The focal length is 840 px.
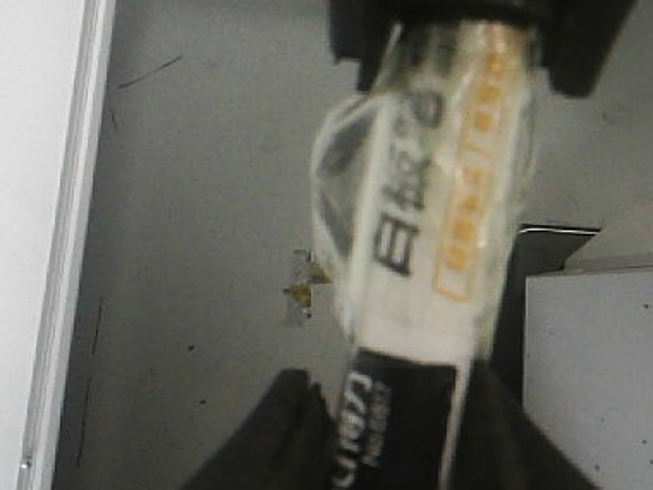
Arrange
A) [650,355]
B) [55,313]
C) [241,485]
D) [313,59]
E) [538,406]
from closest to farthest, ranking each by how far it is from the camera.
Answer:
[241,485] < [55,313] < [650,355] < [538,406] < [313,59]

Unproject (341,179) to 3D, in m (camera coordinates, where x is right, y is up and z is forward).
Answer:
(0.002, 0.008, 0.107)

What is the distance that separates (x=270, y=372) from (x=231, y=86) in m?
0.38

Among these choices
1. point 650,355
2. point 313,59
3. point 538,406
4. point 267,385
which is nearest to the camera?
point 650,355

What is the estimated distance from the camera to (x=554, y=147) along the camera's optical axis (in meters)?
1.12

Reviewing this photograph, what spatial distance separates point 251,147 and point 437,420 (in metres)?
1.03

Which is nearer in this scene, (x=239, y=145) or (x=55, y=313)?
(x=55, y=313)

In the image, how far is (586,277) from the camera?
29.88 inches

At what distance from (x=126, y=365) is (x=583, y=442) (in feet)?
1.87

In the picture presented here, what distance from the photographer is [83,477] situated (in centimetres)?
102.6

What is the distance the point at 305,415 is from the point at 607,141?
109.7cm

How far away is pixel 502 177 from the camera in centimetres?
9.4

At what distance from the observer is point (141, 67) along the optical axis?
1.14 metres

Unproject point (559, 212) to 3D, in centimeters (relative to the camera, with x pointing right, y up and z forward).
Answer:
(30.9, 4.3, 109.9)

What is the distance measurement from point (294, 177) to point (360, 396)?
1012 millimetres

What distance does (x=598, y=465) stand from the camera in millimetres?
707

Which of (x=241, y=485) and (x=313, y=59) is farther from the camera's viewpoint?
(x=313, y=59)

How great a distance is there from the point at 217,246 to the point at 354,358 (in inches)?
39.13

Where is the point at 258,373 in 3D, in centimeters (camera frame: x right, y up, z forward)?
(-8.3, -15.9, 105.3)

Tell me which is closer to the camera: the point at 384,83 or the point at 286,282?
the point at 384,83

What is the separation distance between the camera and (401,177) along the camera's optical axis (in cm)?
9.6

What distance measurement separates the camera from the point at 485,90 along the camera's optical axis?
9.2cm

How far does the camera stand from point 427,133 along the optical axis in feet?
0.31
